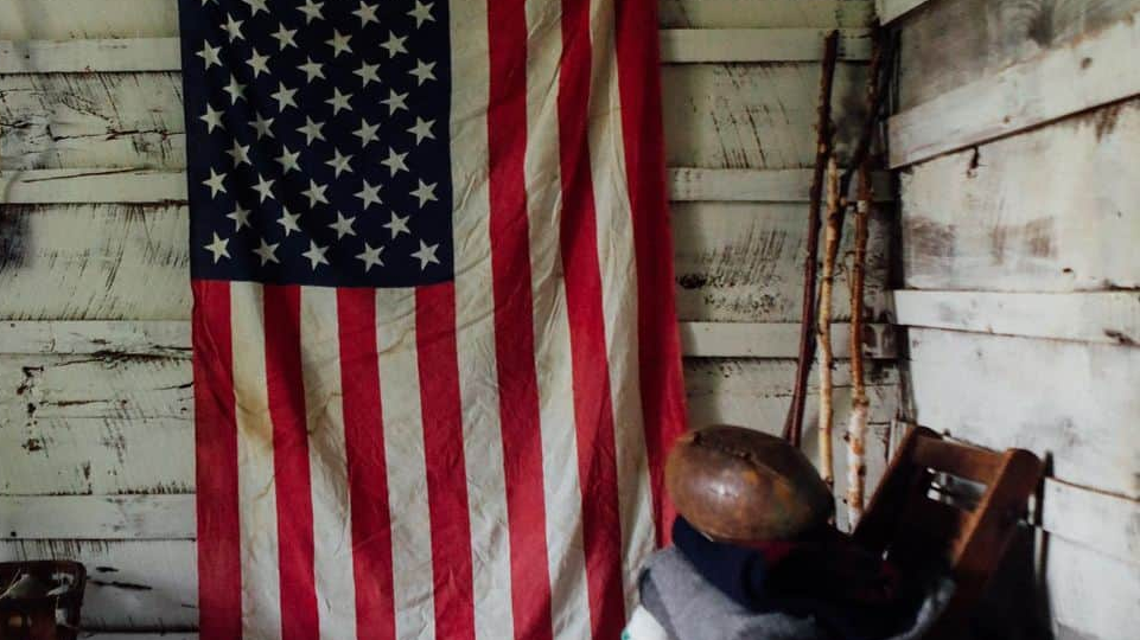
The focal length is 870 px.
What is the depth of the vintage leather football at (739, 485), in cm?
135.3
